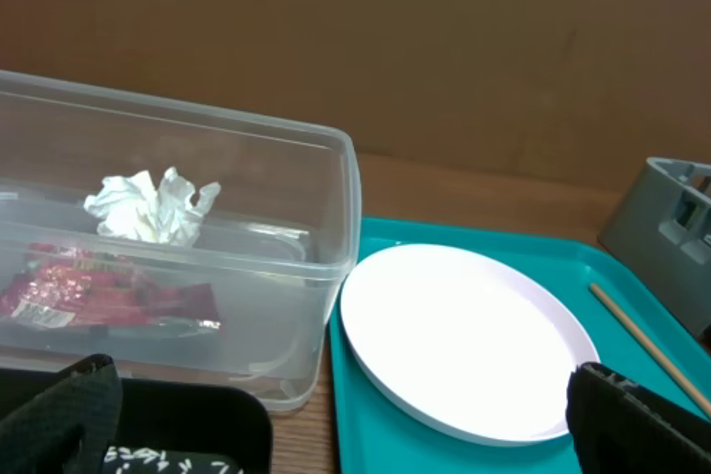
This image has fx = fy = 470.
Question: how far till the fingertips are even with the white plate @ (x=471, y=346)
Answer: About 19 cm along the axis.

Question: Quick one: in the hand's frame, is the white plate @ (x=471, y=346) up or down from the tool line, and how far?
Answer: It's 16 cm down.

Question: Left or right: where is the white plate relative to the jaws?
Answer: Confirmed: right.

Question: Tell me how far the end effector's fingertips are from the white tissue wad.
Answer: Around 27 cm, I'd say.

